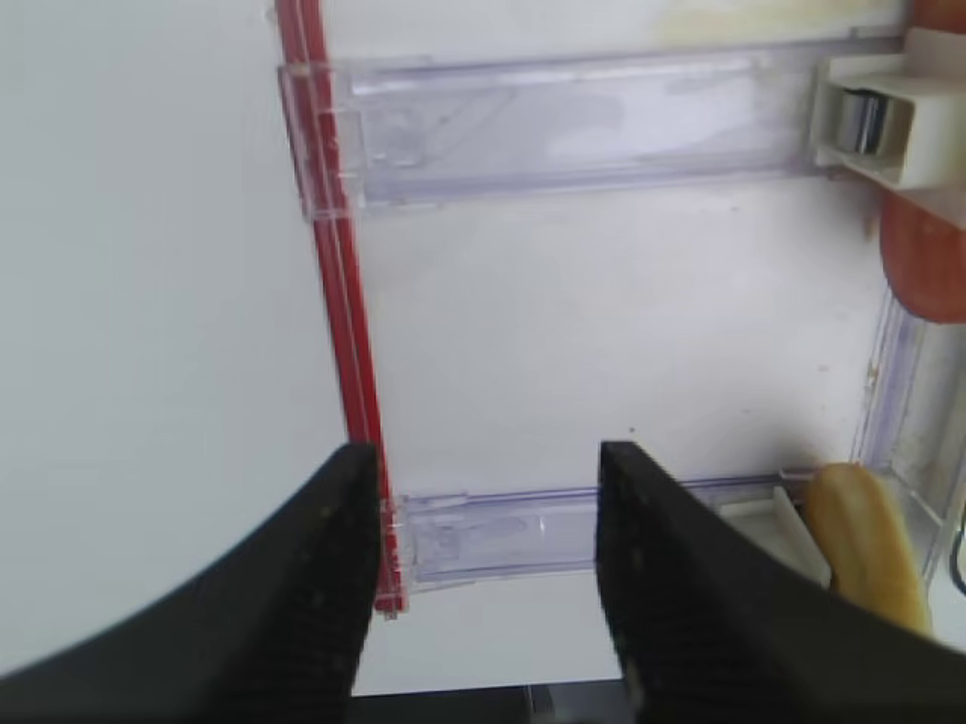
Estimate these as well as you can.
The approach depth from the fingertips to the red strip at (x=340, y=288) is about 99 mm.
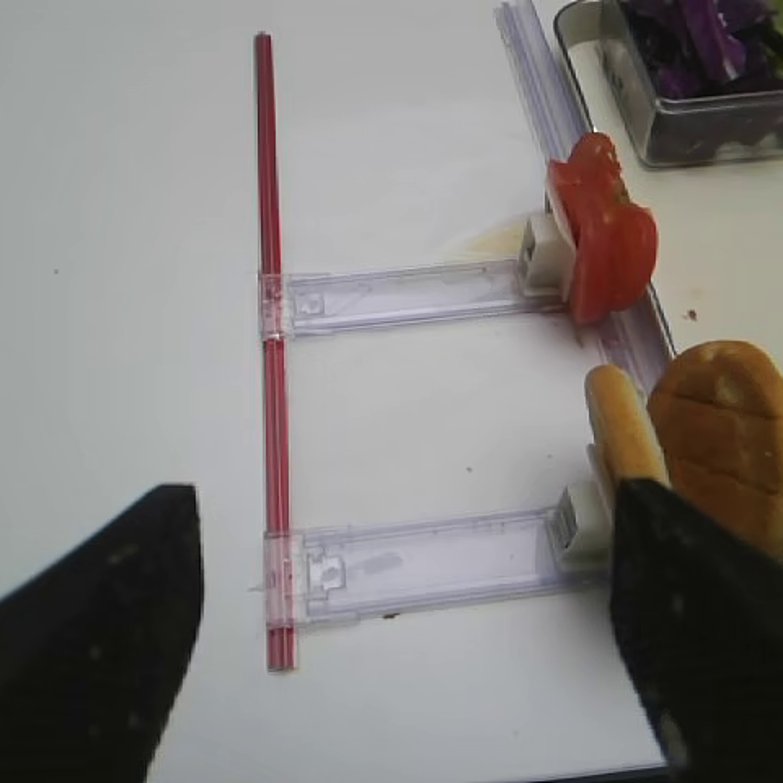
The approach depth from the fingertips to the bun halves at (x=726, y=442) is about 151 mm.
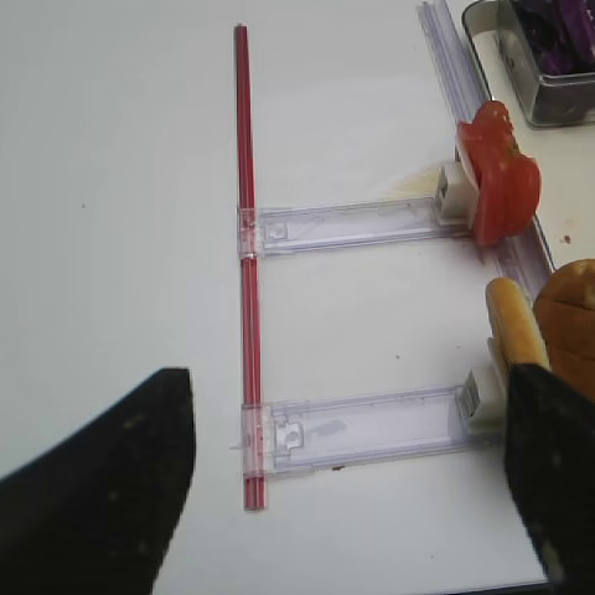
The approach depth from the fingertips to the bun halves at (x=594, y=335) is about 150 mm.
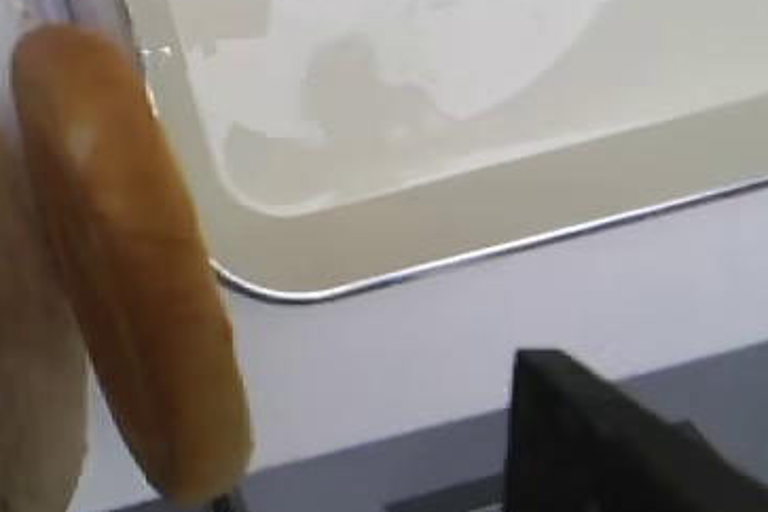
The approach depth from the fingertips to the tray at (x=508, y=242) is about 105 mm.
